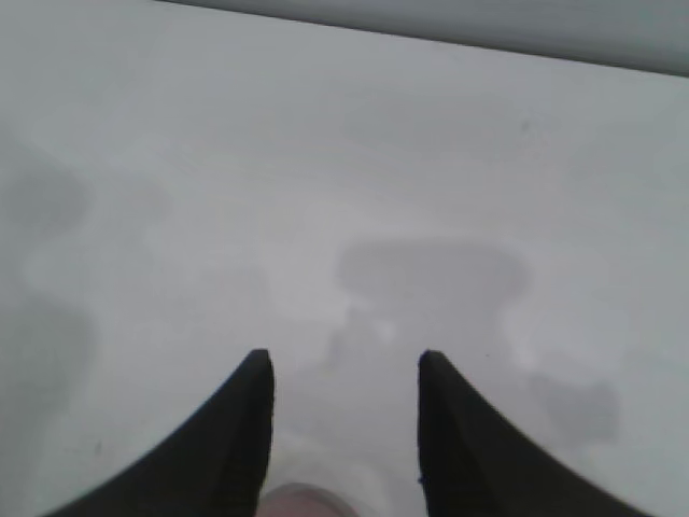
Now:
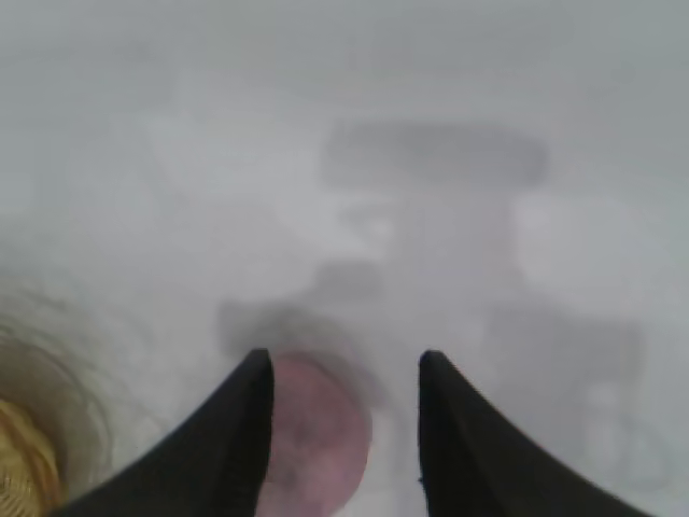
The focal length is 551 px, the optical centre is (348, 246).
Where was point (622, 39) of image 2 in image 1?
[565, 207]
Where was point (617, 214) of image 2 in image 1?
[578, 350]
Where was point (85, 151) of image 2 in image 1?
[125, 305]
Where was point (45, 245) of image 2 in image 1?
[84, 389]
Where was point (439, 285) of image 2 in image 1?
hidden
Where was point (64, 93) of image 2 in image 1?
[109, 257]
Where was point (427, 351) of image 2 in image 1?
on the gripper
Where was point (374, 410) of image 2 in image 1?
out of view
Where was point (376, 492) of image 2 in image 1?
out of view
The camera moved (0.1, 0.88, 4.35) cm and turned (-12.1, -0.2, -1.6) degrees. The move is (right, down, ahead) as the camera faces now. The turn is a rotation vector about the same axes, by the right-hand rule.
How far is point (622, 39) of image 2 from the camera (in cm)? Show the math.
In image 1: (565, 207)
Lens distortion: small
With the camera's turn undone = (565, 207) rotated by (12.1, 0.2, 1.6) degrees = (578, 93)
Parallax in y = 93 - 39 = 54 px
Pixels from centre = 93 - 246 = -153 px
Depth = (focal length * move down - pixels from centre * move ahead) / parallax = (551 * 0.88 - (-153) * 4.35) / 54 = (484.88 - (-665.55)) / 54 = 1150.43 / 54 = 21.3 cm
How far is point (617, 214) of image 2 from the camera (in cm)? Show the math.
In image 1: (578, 350)
Lens distortion: small
With the camera's turn undone = (578, 350) rotated by (12.1, 0.2, 1.6) degrees = (575, 239)
Parallax in x = 575 - 617 = -42 px
Pixels from centre = 575 - 348 = 227 px
Depth = (focal length * move right - pixels from centre * move ahead) / parallax = (551 * 0.1 - 227 * 4.35) / (-42) = (55.1 - 987.45) / (-42) = -932.35 / (-42) = 22.2 cm
